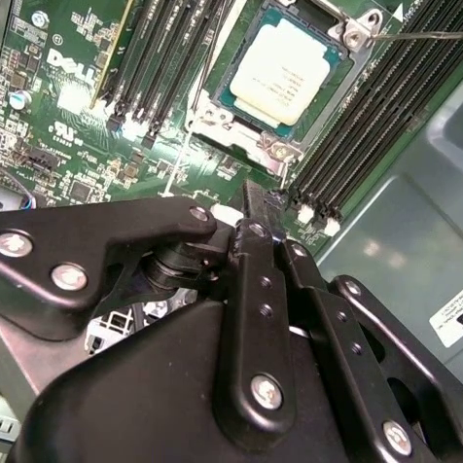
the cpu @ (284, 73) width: 0.044 m
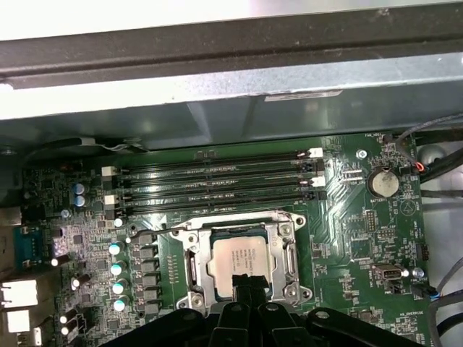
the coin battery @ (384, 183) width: 0.023 m
